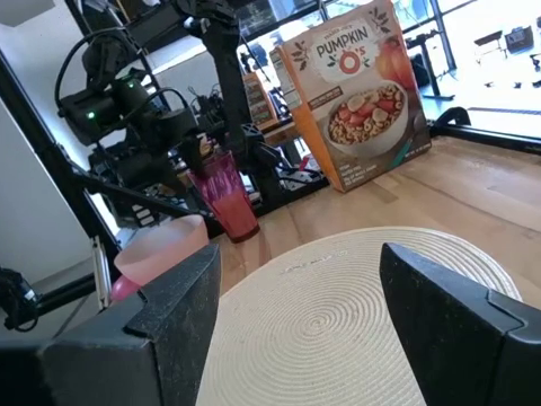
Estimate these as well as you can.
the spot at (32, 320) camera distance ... 86.7 cm.
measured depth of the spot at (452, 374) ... 7.3 cm.
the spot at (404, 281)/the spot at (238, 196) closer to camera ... The spot at (404, 281).
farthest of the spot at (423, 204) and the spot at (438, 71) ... The spot at (438, 71).
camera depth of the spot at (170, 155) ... 66.8 cm.
